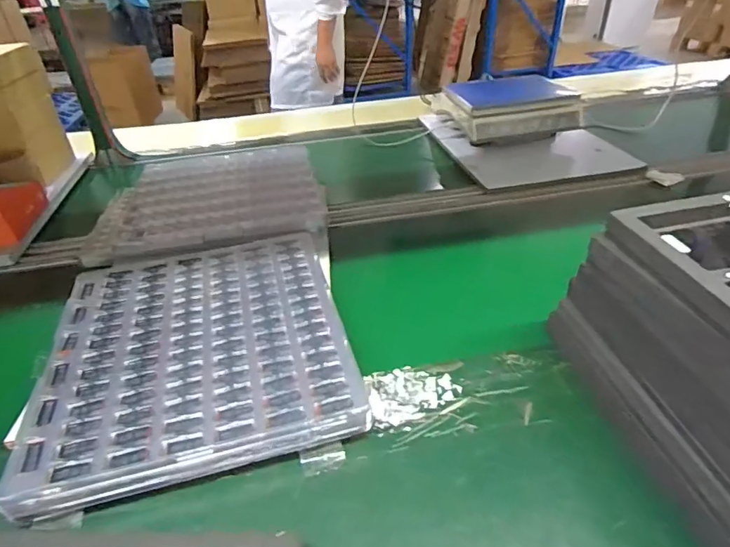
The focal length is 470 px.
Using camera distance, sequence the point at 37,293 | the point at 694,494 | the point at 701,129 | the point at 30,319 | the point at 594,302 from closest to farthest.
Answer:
the point at 694,494 → the point at 594,302 → the point at 30,319 → the point at 37,293 → the point at 701,129

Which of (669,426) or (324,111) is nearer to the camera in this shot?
(669,426)

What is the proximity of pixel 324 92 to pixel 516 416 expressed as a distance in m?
1.96

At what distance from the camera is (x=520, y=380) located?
2.064 feet

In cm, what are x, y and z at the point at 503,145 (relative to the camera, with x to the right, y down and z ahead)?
(36.4, -33.8, 123.1)

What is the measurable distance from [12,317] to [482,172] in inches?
47.38

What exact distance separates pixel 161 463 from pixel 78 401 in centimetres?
15.2

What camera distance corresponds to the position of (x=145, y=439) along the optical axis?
20.36 inches

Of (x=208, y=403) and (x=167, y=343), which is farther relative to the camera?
(x=167, y=343)

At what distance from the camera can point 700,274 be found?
432 millimetres

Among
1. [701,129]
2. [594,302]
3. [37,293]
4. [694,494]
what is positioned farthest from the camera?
[701,129]

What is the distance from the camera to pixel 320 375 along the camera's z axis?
583 millimetres

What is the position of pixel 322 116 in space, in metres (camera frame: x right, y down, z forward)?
(-0.211, -0.767, 2.261)

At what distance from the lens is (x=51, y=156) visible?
1.20 metres

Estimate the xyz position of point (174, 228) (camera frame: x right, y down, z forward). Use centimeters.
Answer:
(-37.5, -8.9, 90.6)

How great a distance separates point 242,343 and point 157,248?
0.37 m

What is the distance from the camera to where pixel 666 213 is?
520 mm

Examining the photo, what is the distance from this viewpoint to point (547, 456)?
1.728 feet

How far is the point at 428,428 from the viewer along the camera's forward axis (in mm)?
575

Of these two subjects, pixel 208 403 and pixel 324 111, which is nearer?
pixel 208 403

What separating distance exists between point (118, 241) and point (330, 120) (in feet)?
5.18

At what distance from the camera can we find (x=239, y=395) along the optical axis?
22.29 inches

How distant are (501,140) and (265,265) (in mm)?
756
